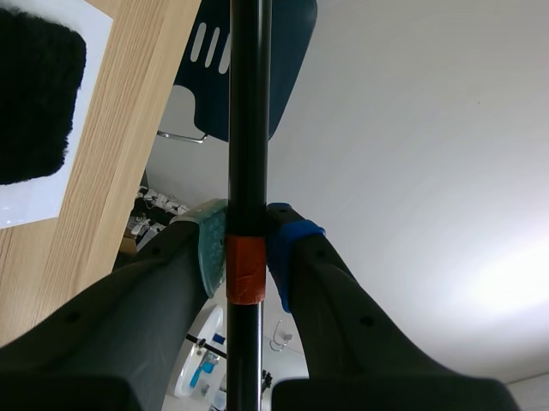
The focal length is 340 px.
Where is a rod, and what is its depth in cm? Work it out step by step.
Pixel: (247, 111)
Edges: (228, 204), (265, 205)
Span in pixels = √((265 − 228)² + (205 − 204)²) = 37 px
True span ≈ 1.2 cm
Distance = focal length × true span ÷ span in pixels = 340 × 1.2 ÷ 37 = 11.0 cm
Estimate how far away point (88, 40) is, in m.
0.21
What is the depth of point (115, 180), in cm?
44.2
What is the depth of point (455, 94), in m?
1.07
